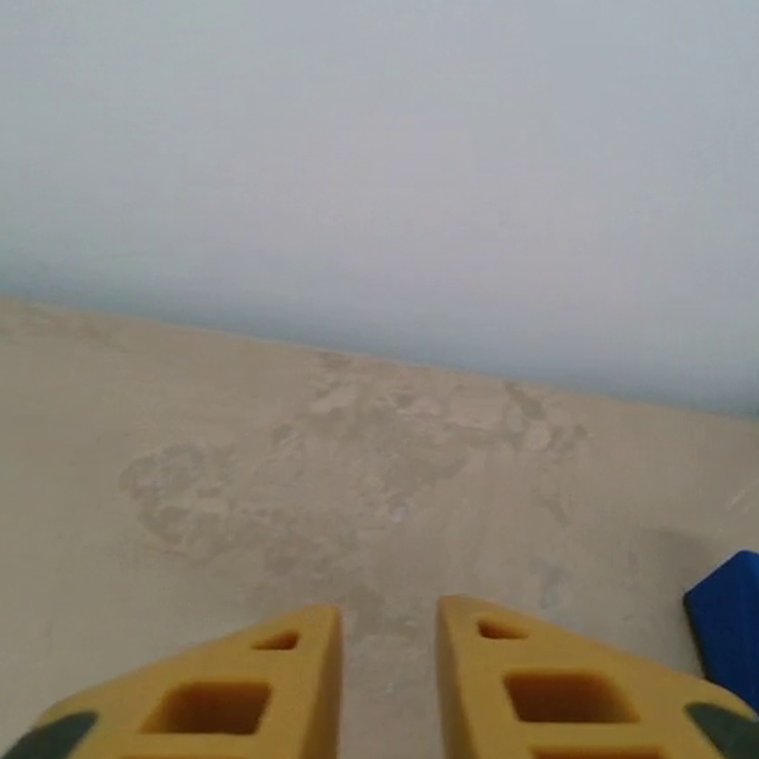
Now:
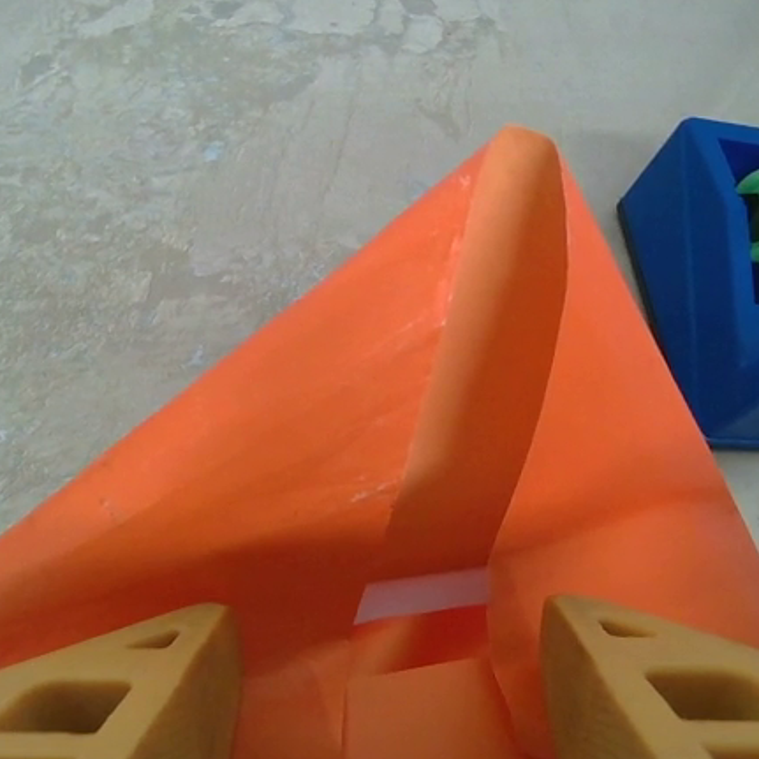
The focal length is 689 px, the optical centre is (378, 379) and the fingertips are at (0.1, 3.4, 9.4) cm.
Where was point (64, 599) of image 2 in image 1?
out of view
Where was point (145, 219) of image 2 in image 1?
[353, 564]
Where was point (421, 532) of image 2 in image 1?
out of view
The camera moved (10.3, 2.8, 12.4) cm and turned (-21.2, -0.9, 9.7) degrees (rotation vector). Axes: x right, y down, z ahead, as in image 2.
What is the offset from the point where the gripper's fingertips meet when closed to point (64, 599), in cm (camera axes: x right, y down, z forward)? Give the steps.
Match in image 1: out of view, so can't triangulate
Depth: about 8.3 cm
Right of the camera = (x - centre x) * depth / focal length = (64 - 378) * 8.3 / 689 = -3.8 cm
Down from the camera = (y - centre y) * depth / focal length = (599 - 379) * 8.3 / 689 = 2.7 cm
From the fingertips = (right, down, depth) - fingertips = (-3.8, 2.7, 8.3) - (0.1, 3.4, 9.4) = (-3.9, -0.7, -1.1) cm
Between the fingers? maybe
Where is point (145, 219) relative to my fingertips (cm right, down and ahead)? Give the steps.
Match in image 1: (353, 564)
Lens distortion: small
Corrected for the turn = (353, 564) rotated by (21.2, 0.9, -9.7) degrees = (374, 306)
Disparity in x = 374 - 145 = 229 px
Pixels from centre = 374 - 378 = -4 px
Depth = (focal length * move right - pixels from centre * move ahead) / disparity = (689 * 10.3 - (-4) * 12.4) / 229 = (7096.7 - (-49.6)) / 229 = 7146.3 / 229 = 31.2 cm
Right of the camera = (x - centre x) * depth / focal length = (145 - 378) * 31.2 / 689 = -10.6 cm
Down from the camera = (y - centre y) * depth / focal length = (219 - 379) * 31.2 / 689 = -7.2 cm
From the fingertips = (right, down, depth) - fingertips = (-10.6, -7.2, 31.2) - (0.1, 3.4, 9.4) = (-10.7, -10.6, 21.8) cm
Between the fingers? no
